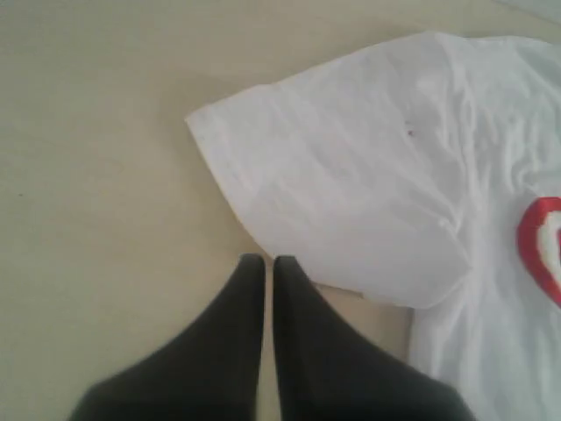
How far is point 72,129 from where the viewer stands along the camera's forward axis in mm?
253

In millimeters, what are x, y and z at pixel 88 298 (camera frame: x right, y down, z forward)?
(-97, 54, 220)

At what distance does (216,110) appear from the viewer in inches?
10.70

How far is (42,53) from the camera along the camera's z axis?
0.877 ft

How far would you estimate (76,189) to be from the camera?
240mm

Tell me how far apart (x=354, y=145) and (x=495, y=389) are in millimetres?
168

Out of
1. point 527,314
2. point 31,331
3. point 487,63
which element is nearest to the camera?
point 31,331

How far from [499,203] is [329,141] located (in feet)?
0.42

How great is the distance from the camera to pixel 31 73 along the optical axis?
10.24 inches

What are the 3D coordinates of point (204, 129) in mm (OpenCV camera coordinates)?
(-46, -38, 265)

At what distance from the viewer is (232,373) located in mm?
62

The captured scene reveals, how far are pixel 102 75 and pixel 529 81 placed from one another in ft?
1.08

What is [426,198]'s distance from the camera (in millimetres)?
289

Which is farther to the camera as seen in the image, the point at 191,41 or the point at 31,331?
the point at 191,41

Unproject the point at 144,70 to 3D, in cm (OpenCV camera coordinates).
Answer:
(-8.7, -7.8, 28.0)

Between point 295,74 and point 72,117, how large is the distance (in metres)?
0.15

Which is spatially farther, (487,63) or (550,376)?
(487,63)

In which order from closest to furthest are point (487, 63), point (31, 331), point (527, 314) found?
point (31, 331) → point (527, 314) → point (487, 63)

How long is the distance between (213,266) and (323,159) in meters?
0.10

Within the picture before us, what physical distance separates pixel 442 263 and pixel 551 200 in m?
0.11

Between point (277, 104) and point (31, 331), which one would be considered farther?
point (277, 104)

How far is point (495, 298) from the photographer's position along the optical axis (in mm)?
270

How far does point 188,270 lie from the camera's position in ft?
0.78
